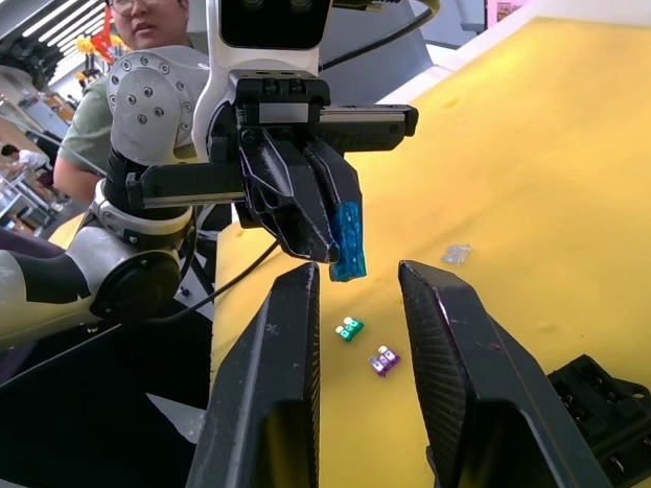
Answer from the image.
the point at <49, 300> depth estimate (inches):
10
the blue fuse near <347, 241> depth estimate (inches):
4
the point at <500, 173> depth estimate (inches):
15
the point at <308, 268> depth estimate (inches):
3
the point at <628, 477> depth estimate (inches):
7
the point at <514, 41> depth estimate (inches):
24
